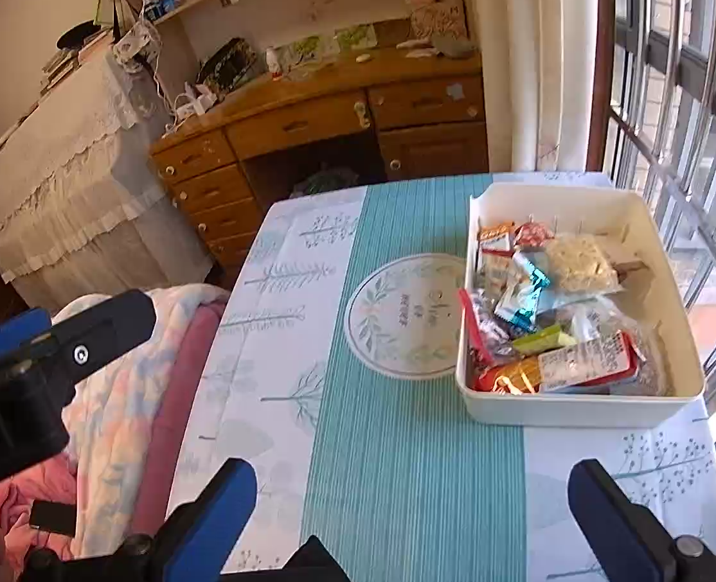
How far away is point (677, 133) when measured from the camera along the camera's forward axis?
45.6cm

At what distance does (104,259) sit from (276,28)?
4.122 feet

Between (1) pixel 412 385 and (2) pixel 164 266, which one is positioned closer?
(1) pixel 412 385

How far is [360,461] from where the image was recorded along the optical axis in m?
0.394

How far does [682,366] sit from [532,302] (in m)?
0.180

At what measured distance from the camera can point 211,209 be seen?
148.9cm

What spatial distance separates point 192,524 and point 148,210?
5.374 ft

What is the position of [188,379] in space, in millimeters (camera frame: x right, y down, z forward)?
(-379, 180, 796)

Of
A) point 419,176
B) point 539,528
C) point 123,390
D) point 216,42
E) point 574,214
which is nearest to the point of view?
point 539,528

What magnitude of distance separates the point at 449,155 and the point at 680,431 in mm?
1068

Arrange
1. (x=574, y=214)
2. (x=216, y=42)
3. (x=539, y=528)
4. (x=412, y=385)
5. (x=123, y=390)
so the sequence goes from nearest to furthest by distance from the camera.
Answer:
1. (x=539, y=528)
2. (x=412, y=385)
3. (x=574, y=214)
4. (x=123, y=390)
5. (x=216, y=42)

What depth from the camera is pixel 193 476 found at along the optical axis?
0.435 meters

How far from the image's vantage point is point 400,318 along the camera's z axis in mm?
507

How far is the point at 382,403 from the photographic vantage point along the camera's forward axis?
435 mm

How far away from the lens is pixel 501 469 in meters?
0.344

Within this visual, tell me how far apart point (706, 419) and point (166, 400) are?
910 millimetres

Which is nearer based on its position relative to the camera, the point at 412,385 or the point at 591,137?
the point at 412,385

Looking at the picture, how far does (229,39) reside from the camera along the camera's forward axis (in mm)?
1419

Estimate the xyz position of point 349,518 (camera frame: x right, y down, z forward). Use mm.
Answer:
(-14, 231, 354)

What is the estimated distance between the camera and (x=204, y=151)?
50.69 inches

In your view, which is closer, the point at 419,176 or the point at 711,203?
the point at 711,203

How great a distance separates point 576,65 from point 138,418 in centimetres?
98.9

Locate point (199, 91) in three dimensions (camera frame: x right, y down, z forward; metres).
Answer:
(-0.669, -0.836, 1.382)
